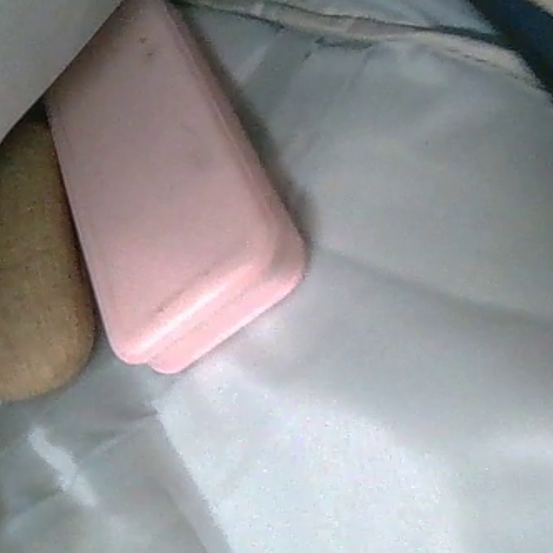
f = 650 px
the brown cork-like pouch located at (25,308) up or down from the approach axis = Down.
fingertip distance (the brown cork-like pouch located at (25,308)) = 202 millimeters.
